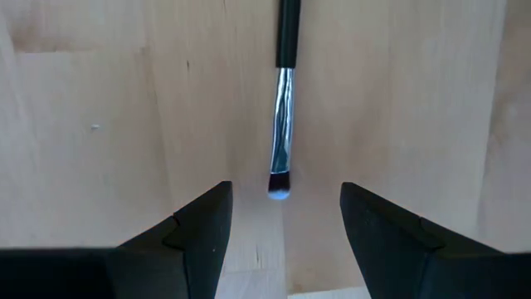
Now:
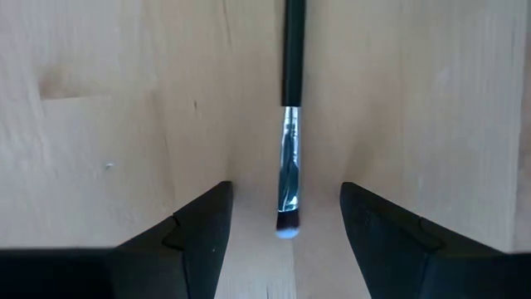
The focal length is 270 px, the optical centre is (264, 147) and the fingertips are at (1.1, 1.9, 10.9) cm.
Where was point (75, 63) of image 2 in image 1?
[52, 13]
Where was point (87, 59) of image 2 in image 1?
[67, 9]
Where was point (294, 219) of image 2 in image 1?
[285, 182]
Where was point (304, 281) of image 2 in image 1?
[293, 241]
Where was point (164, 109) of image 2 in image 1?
[154, 68]
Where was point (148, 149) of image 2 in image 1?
[137, 109]
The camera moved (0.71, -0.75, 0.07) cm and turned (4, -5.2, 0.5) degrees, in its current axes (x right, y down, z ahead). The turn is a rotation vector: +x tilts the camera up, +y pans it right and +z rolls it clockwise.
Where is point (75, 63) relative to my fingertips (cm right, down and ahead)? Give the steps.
Match in image 1: (52, 13)
Lens distortion: small
With the camera's turn undone = (52, 13) rotated by (-4, 5.2, -0.5) degrees = (94, 45)
Parallax in x = 94 - 75 = 19 px
Pixels from centre = 94 - 264 = -170 px
Depth = (focal length * move right - pixels from centre * move ahead) / parallax = (270 * 0.71 - (-170) * 0.07) / 19 = (191.7 - (-11.9)) / 19 = 203.6 / 19 = 10.7 cm
Right of the camera = (x - centre x) * depth / focal length = (75 - 264) * 10.7 / 270 = -7.5 cm
Down from the camera = (y - centre y) * depth / focal length = (63 - 147) * 10.7 / 270 = -3.3 cm
From the fingertips = (right, down, depth) - fingertips = (-7.5, -3.3, 10.7) - (1.1, 1.9, 10.9) = (-8.6, -5.2, -0.2) cm
Between the fingers? no
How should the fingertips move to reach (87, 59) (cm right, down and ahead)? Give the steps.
Match in image 1: (67, 9)
Lens distortion: small
With the camera's turn undone = (67, 9) rotated by (-4, 5.2, -0.5) degrees = (107, 41)
Parallax in x = 107 - 87 = 20 px
Pixels from centre = 107 - 264 = -157 px
Depth = (focal length * move right - pixels from centre * move ahead) / parallax = (270 * 0.71 - (-157) * 0.07) / 20 = (191.7 - (-10.99)) / 20 = 202.69 / 20 = 10.1 cm
Right of the camera = (x - centre x) * depth / focal length = (87 - 264) * 10.1 / 270 = -6.6 cm
Down from the camera = (y - centre y) * depth / focal length = (59 - 147) * 10.1 / 270 = -3.3 cm
From the fingertips = (right, down, depth) - fingertips = (-6.6, -3.3, 10.1) - (1.1, 1.9, 10.9) = (-7.7, -5.2, -0.8) cm
Between the fingers? no
